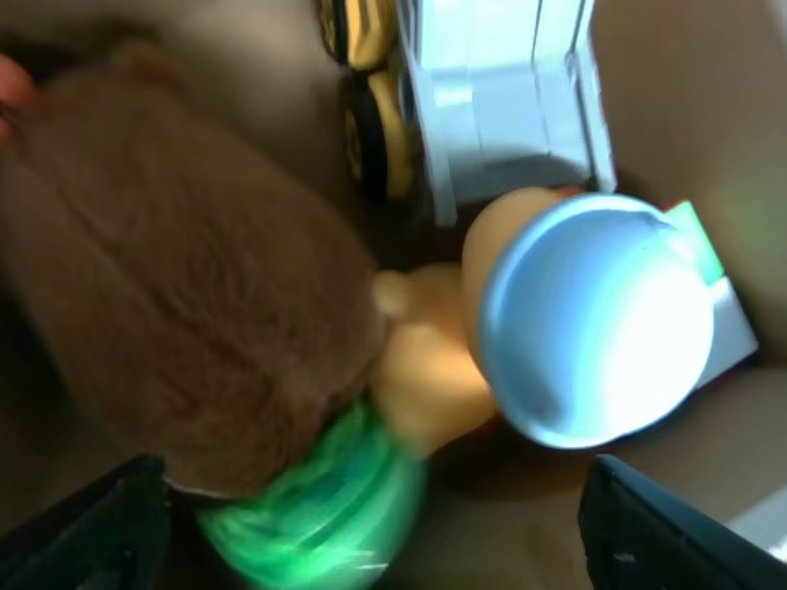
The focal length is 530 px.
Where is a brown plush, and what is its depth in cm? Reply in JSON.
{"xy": [186, 267], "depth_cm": 10.7}
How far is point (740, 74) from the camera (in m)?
0.117
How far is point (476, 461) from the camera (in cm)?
16.4
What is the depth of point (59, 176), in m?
0.110
